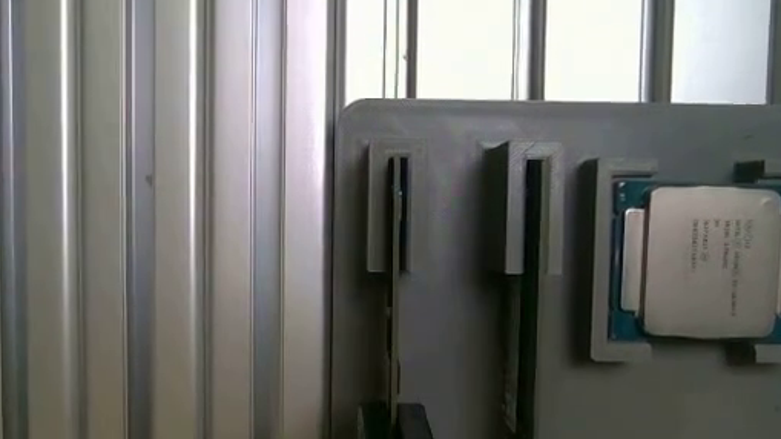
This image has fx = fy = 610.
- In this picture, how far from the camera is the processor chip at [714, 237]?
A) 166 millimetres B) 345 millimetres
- A
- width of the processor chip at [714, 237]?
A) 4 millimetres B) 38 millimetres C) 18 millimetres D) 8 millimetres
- B
